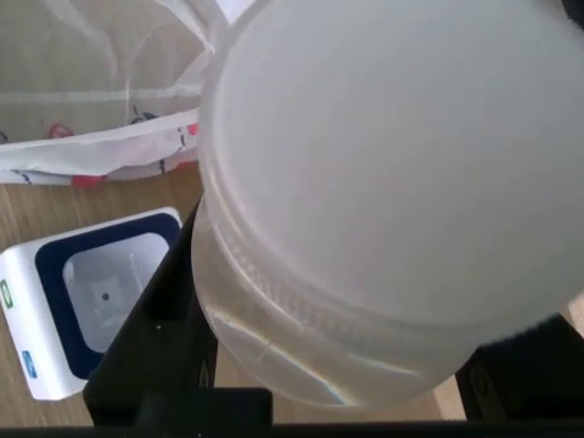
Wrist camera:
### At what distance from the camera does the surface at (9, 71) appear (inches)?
11.4

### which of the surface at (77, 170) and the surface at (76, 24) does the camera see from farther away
surface at (76, 24)

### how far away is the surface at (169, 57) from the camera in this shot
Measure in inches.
14.7

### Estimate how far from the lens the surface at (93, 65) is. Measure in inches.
13.0

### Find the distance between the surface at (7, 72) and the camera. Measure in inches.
11.3

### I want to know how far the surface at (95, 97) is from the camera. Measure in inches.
12.8

